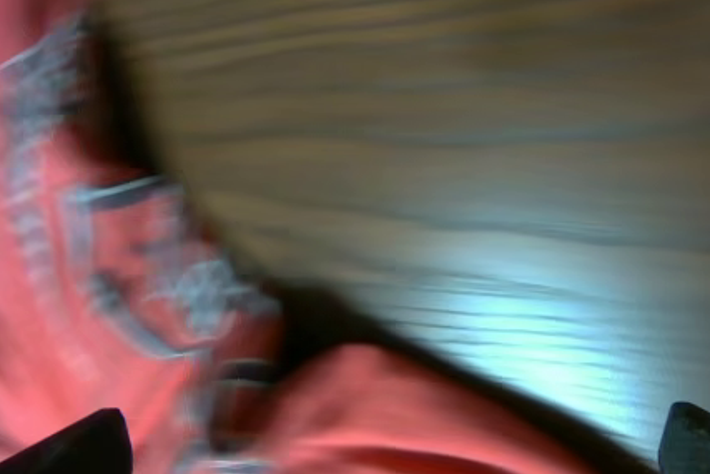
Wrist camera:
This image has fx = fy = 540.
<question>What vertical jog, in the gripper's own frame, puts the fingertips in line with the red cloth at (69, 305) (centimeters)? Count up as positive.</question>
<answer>-4.9</answer>
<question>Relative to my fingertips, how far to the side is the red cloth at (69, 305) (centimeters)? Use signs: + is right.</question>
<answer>-14.4</answer>
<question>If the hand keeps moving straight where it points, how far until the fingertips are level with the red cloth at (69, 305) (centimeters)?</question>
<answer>13.4</answer>
